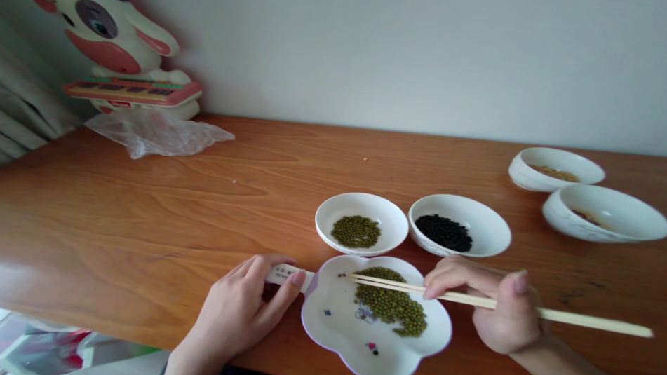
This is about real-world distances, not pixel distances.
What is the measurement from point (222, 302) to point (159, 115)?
0.51 m

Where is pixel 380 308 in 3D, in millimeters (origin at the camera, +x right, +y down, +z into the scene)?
(54, 184, 238)

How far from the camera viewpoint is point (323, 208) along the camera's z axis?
298 millimetres

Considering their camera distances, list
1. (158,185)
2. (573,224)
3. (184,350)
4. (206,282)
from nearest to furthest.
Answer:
(184,350)
(206,282)
(573,224)
(158,185)

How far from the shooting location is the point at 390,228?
30.3 cm

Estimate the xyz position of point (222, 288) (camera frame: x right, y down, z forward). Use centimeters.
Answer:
(-11.3, 13.8, 20.0)

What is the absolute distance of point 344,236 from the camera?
0.31m

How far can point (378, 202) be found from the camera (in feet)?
1.02

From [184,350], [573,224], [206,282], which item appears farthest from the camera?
[573,224]

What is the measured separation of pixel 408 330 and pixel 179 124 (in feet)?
1.95

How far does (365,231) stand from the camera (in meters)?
0.32

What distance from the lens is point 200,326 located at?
0.18m

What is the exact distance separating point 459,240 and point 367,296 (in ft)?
0.54

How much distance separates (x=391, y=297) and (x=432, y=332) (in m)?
0.05

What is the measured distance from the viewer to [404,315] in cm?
23.4

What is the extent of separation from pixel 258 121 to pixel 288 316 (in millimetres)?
573

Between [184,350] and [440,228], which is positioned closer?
[184,350]

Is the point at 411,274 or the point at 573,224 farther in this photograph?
the point at 573,224

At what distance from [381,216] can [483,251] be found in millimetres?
132

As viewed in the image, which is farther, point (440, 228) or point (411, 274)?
point (440, 228)

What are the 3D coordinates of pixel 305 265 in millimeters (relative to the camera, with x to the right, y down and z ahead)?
(-37, 140, 278)

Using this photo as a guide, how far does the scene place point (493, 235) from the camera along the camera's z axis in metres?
0.29

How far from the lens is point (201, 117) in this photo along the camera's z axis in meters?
0.57
